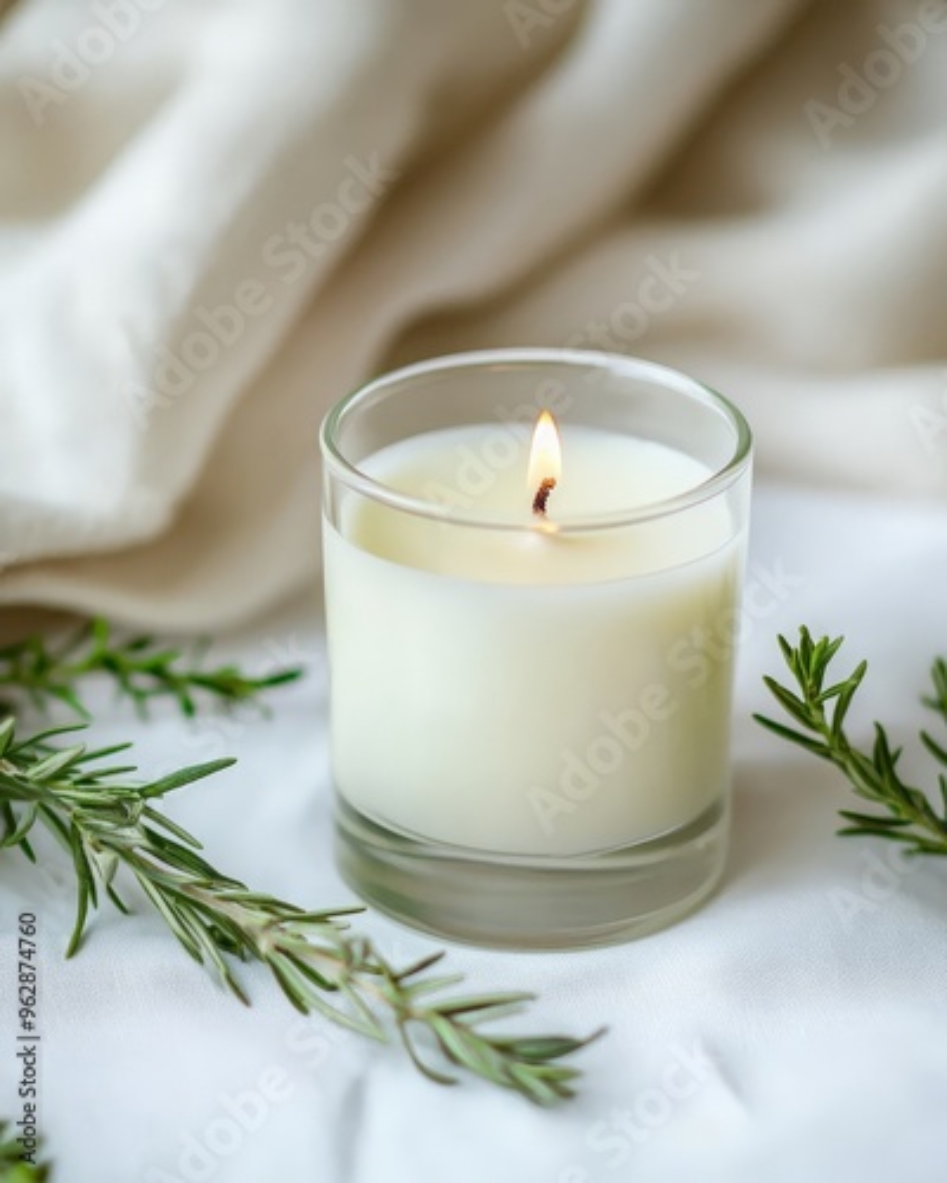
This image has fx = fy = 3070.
Input: How far away does the candle near (533, 640) sit from the point where this was shot?
A. 7.9 cm
B. 14.9 cm
C. 28.3 cm
D. 53.6 cm
Output: D.
Input: What's the depth to the candle flame near (545, 453)?
A. 55.5 cm
B. 32.6 cm
C. 94.8 cm
D. 19.1 cm
Output: A.
Input: What depth does the camera see the glass jar base near (531, 883) at?
A. 12.0 cm
B. 119.0 cm
C. 25.7 cm
D. 55.3 cm
Output: D.
Input: How much is the distance from the candle flame near (545, 453) to the candle near (533, 640)?
A. 2.2 cm
B. 3.9 cm
Output: B.
Input: Figure out whether pixel (280, 490) or pixel (694, 852) is nearer the camera.
A. pixel (280, 490)
B. pixel (694, 852)
Output: B.
Input: what is distance of pixel (505, 760) to the camera
A. 54.6 cm
B. 25.6 cm
Output: A.
